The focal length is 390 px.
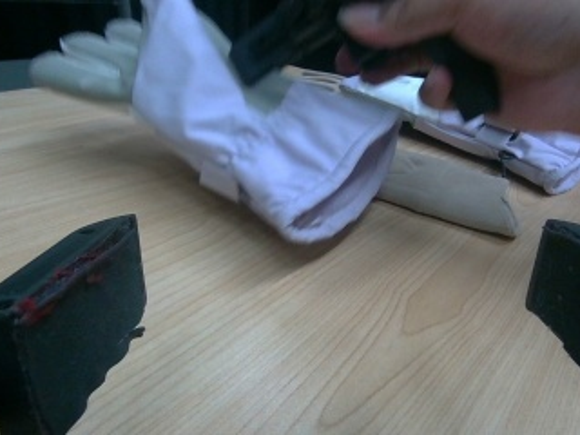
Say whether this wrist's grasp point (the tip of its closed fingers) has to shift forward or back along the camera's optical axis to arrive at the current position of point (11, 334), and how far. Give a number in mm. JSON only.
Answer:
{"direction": "back", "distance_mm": 57}

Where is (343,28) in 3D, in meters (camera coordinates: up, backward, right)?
(0.097, -0.200, 0.027)

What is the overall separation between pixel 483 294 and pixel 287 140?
129 mm

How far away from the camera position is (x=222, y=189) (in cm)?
22.4

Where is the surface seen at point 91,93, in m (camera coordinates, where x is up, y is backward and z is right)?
(0.079, -0.253, -0.127)

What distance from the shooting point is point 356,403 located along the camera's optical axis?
142mm

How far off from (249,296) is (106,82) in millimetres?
170

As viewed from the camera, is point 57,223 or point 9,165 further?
point 9,165

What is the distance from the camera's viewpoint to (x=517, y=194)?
0.29 m

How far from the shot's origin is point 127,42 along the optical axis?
0.859 feet

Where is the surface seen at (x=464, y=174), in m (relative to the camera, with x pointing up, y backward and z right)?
(0.033, -0.303, 0.136)

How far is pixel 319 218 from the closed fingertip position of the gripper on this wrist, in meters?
0.09

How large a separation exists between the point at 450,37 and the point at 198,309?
0.555 ft

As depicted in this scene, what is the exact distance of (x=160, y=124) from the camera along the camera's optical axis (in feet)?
0.73

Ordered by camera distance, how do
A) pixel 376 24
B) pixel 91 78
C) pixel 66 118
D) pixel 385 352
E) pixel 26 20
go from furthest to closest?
pixel 26 20
pixel 66 118
pixel 91 78
pixel 376 24
pixel 385 352

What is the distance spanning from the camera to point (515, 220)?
0.840 feet

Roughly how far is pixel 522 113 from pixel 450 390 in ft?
0.42

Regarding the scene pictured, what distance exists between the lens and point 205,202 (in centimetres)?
25.7

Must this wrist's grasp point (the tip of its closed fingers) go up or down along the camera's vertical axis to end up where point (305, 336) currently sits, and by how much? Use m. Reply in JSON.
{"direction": "down", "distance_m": 0.043}

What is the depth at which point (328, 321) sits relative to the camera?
175 millimetres

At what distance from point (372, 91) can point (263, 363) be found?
30.6cm

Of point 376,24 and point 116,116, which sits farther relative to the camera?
point 116,116

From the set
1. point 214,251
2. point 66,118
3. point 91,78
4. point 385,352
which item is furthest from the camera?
point 66,118

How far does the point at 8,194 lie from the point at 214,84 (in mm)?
149

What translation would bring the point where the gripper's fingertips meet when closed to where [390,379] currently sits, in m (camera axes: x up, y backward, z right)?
(-0.056, -0.038, 0.027)

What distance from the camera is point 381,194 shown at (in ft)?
0.90

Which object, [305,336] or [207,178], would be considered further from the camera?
[207,178]
